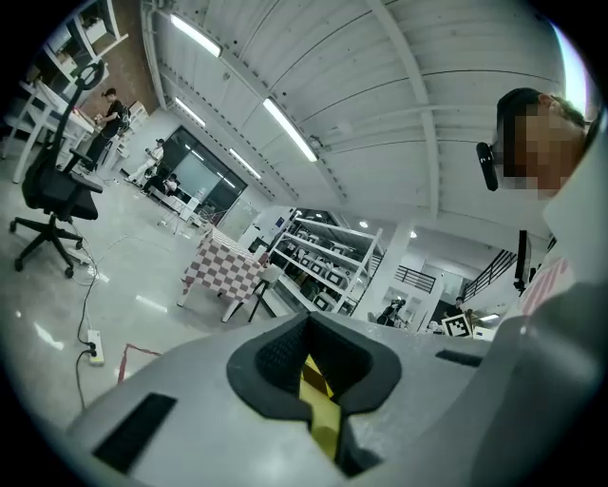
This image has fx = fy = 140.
Looking at this photo, what's the depth of pixel (235,304)?
Approximately 1.44 m
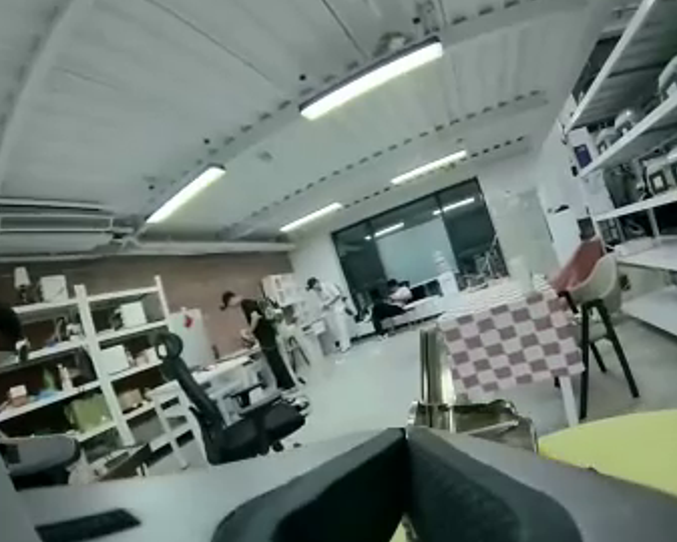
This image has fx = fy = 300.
Looking at this photo, what's the depth of pixel (665,255)?
Approximately 1.33 m
